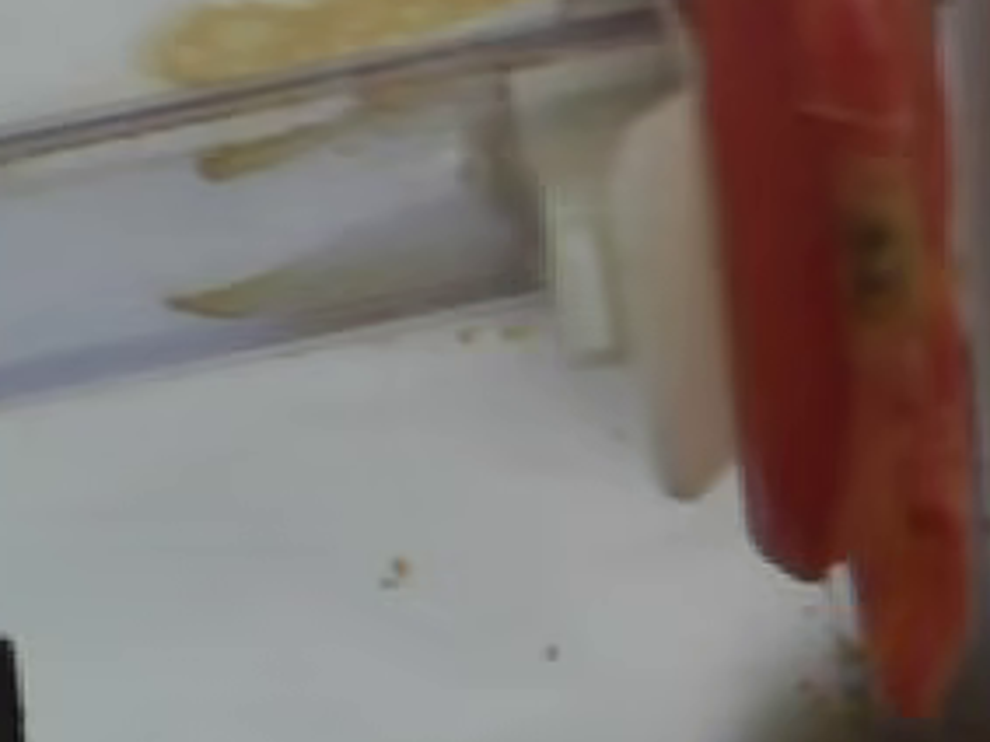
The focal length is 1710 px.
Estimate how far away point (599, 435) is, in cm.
22.5
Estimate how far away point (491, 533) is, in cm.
23.0
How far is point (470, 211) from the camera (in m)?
0.211
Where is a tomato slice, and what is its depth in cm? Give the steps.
Location: (771, 190)
Edges: (712, 173), (820, 166)
Span in the image = sqrt((820 - 712)^2 + (173 - 166)^2) = 108 px
Actual span ≈ 1.0 cm
Distance = focal length * actual span / span in the image = 1710 * 1.0 / 108 = 15.8 cm
